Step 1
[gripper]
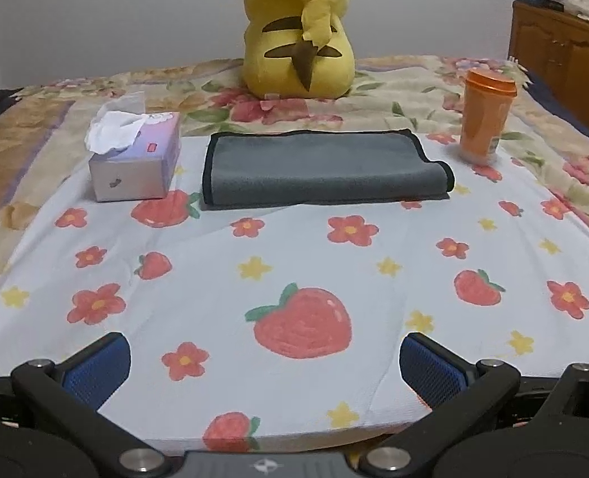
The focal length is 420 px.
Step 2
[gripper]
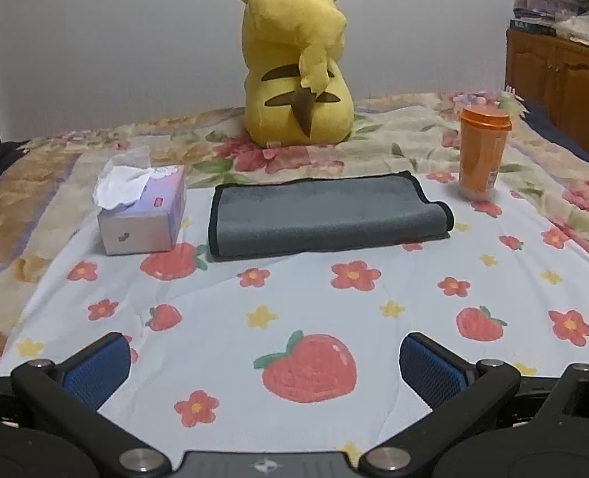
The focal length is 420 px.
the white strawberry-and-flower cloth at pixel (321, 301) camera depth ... 40.4 cm
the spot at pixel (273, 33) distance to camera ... 74.2 cm
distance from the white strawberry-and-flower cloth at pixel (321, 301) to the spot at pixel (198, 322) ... 11.9 cm
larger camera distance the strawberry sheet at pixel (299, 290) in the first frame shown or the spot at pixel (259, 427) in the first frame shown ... the strawberry sheet at pixel (299, 290) in the first frame shown
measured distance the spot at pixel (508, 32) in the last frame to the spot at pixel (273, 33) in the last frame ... 163.4 cm
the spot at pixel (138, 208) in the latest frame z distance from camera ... 46.8 cm
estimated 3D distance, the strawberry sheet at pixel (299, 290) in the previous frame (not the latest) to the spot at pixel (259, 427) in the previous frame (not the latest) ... 13.5 cm
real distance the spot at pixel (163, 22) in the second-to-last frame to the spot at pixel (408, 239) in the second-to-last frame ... 159.3 cm
